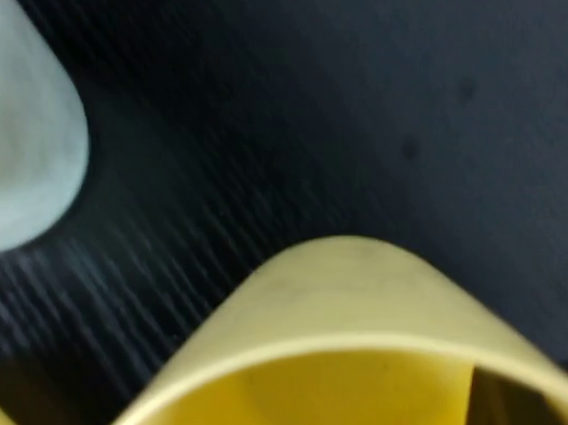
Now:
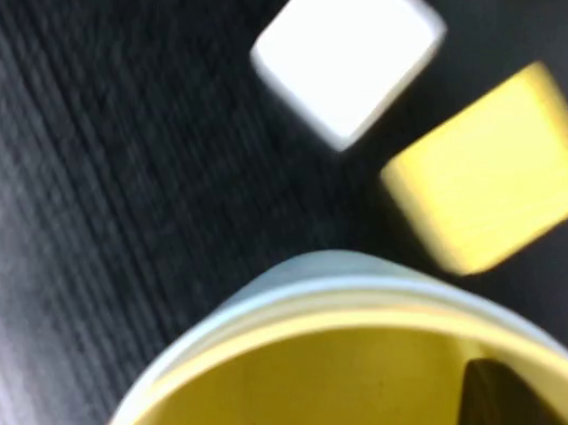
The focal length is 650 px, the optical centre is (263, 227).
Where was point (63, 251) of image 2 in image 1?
out of view
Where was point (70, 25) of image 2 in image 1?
out of view
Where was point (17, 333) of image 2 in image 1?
out of view
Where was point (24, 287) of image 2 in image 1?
out of view
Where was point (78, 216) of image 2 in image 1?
out of view
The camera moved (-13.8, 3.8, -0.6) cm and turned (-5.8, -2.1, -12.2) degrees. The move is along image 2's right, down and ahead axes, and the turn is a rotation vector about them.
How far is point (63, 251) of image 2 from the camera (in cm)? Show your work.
In image 1: out of view, so can't triangulate
Estimated depth ~ 22.1 cm
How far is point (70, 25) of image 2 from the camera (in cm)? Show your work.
In image 1: out of view, so can't triangulate
Estimated depth ~ 21.8 cm
